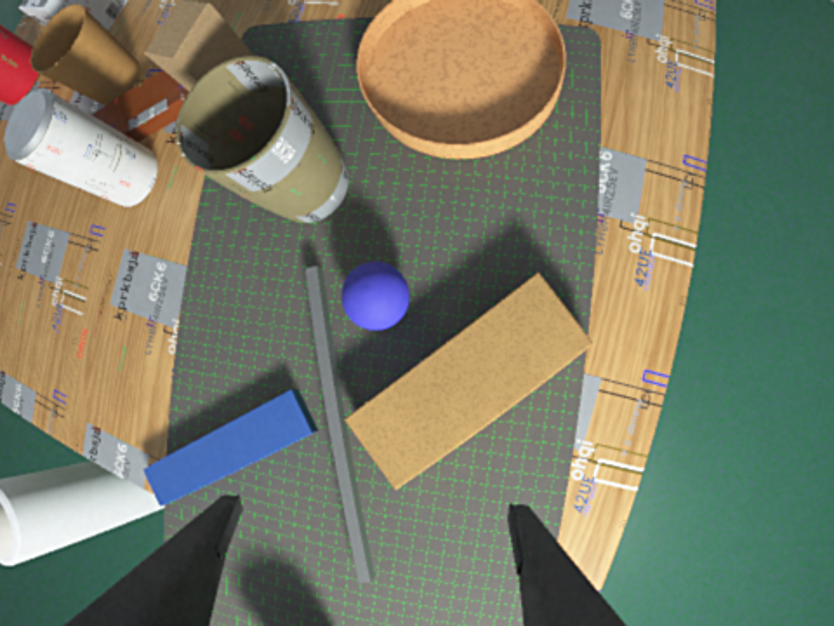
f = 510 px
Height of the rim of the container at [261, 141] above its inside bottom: 11.7 centimeters
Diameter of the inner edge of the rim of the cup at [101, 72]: 6.6 centimeters
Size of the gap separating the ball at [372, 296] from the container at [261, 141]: 4.9 centimeters
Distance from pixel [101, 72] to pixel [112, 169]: 11.6 centimeters
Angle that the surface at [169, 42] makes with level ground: 0 degrees
